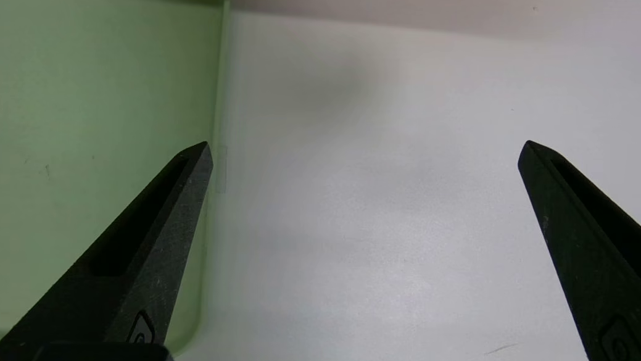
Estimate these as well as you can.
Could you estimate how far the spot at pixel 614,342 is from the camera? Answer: 7.5 centimetres
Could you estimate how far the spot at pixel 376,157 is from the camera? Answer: 26.2 centimetres
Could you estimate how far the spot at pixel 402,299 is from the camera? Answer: 26.9 centimetres
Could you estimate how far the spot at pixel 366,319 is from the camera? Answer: 27.0 centimetres
